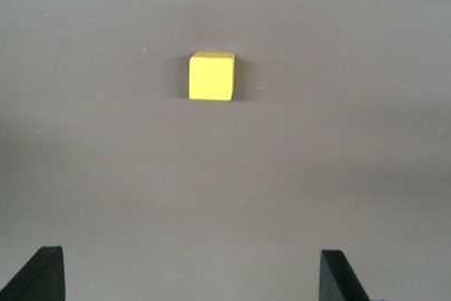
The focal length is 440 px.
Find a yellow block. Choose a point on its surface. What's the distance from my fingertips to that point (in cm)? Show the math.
Where the fingertips would meet: pixel (196, 260), depth: about 16.4 cm
Yellow block: pixel (211, 69), depth: about 50.2 cm
Ahead = object depth - fingertip depth = 50.2 - 16.4 = 33.8 cm
Right of the fingertips: about -0.5 cm
Down from the fingertips: about -9.7 cm
Total distance = sqrt(ahead^2 + right^2 + down^2) = sqrt(33.8^2 + (-0.5)^2 + (-9.7)^2) = 35.2 cm
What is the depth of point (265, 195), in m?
0.59
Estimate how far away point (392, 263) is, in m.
0.59
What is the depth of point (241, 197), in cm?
59.1
